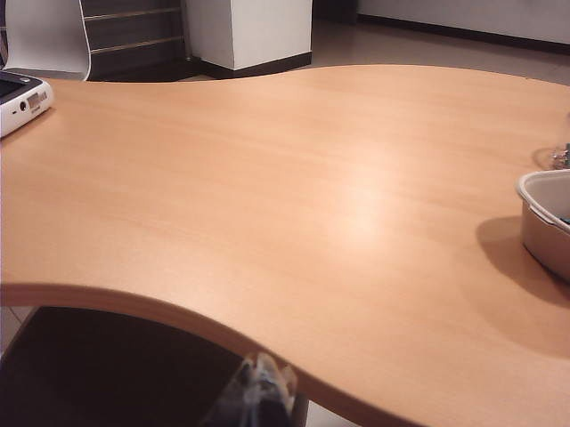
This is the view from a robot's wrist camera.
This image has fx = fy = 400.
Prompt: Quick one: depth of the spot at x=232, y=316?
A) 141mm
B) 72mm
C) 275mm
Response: C

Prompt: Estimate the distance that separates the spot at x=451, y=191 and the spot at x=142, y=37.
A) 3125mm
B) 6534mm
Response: A

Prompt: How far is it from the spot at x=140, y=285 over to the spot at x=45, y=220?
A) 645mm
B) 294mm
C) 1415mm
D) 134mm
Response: D

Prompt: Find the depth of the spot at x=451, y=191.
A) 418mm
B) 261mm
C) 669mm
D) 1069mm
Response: A

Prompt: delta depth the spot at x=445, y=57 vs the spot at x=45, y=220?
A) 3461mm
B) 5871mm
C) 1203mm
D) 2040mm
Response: A

